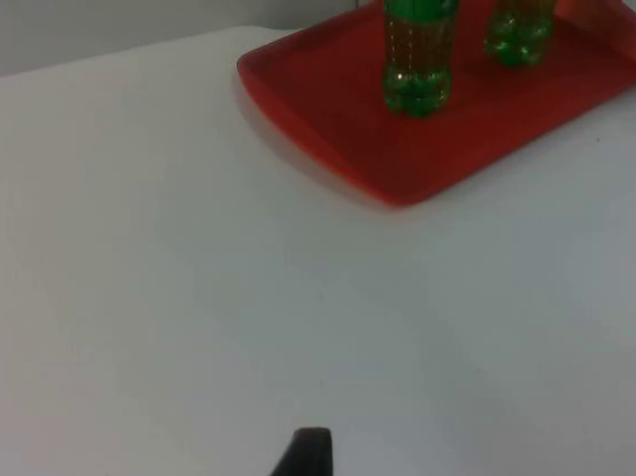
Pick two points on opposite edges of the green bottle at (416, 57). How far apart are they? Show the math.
True size ~ 5.5 cm
Edges: (386, 57), (450, 58)
Size in pixels = sqrt((450 - 386)**2 + (58 - 57)**2) = 64 px
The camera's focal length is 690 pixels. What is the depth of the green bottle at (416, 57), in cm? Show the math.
Depth = focal length * true size / size in pixels = 690 * 5.5 / 64 = 59.3 cm
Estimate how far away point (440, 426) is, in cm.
43.8
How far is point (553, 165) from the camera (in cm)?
59.6
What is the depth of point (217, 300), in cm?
50.4
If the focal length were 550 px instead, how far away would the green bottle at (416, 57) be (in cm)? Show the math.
Depth = focal length * true size / size in pixels = 550 * 5.5 / 64 = 47.3 cm
